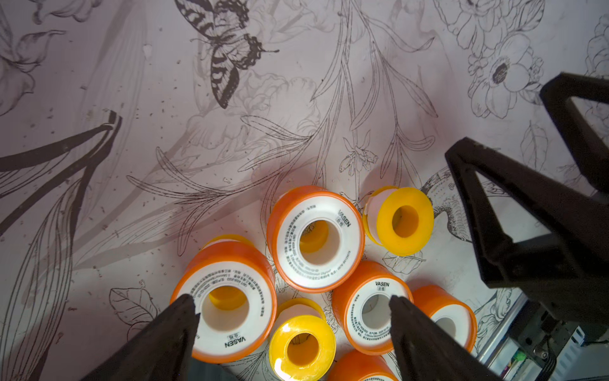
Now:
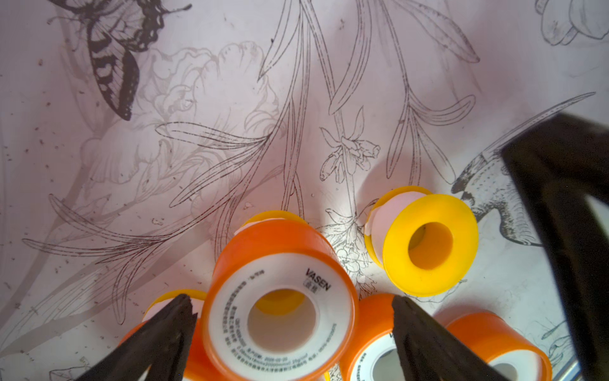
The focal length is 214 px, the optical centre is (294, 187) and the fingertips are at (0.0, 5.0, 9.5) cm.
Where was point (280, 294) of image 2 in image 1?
[315, 233]
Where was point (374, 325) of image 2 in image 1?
[366, 274]
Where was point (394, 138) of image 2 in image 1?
[386, 153]
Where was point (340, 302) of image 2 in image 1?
[354, 237]
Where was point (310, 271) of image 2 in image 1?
[341, 211]
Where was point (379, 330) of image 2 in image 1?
[370, 276]
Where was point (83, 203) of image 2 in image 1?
[179, 157]
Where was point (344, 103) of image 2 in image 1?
[359, 125]
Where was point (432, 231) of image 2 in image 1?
[406, 215]
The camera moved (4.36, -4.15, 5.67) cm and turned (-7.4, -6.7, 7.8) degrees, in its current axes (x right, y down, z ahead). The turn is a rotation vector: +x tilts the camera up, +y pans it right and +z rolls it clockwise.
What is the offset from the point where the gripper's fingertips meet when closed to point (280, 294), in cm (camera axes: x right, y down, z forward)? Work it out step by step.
In image 1: (315, 233)
Lens distortion: small
With the camera's turn undone = (315, 233) rotated by (7.4, 6.7, -7.8) degrees = (344, 200)
Shift in y = 200 - 294 = -94 px
Pixels from centre = 200 - 187 = 13 px
Depth = (focal length * move down - pixels from centre * move ahead) / shift = (214 * (-4.15) - 13 * 5.67) / (-94) = (-888.1 - 73.71) / (-94) = -961.81 / (-94) = 10.2 cm
Right of the camera: about -0.7 cm
Down from the camera: about 4.8 cm
Offset = (right, down, depth) - fingertips = (-0.7, 4.8, 10.2) - (0.0, 5.0, 9.5) = (-0.7, -0.2, 0.7) cm
Between the fingers? maybe
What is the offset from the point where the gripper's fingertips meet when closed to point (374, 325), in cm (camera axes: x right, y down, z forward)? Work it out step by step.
In image 1: (366, 274)
Lens distortion: small
With the camera's turn undone = (366, 274) rotated by (7.4, 6.7, -7.8) degrees = (401, 235)
Shift in y = 235 - 325 = -90 px
Pixels from centre = 235 - 187 = 48 px
Depth = (focal length * move down - pixels from centre * move ahead) / shift = (214 * (-4.15) - 48 * 5.67) / (-90) = (-888.1 - 272.16) / (-90) = -1160.26 / (-90) = 12.9 cm
Right of the camera: about 4.8 cm
Down from the camera: about 7.9 cm
Offset = (right, down, depth) - fingertips = (4.8, 7.9, 12.9) - (0.0, 5.0, 9.5) = (4.8, 2.9, 3.4) cm
Between the fingers? no
